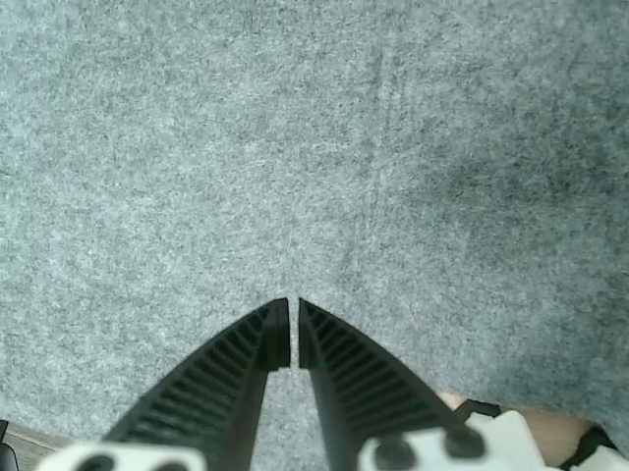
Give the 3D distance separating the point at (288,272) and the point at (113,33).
15.7 centimeters.
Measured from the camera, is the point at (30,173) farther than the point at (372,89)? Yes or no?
Yes.
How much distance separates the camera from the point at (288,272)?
22.7 centimeters.
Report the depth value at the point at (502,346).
20.4 centimeters.
